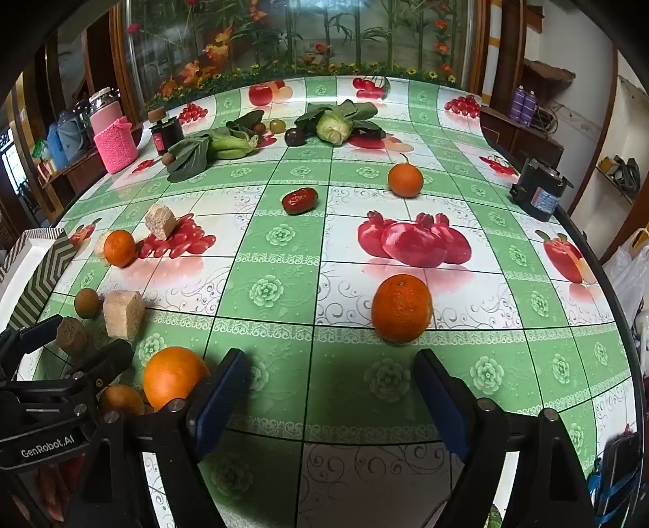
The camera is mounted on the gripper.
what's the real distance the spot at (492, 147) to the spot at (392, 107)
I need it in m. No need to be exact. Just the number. 0.20
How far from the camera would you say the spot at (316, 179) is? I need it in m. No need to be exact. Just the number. 0.23
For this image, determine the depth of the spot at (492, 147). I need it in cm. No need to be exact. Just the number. 33
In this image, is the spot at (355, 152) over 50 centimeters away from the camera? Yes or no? no
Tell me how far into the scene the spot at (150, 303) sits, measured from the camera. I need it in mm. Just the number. 142
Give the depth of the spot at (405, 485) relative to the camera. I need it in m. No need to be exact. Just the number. 0.08
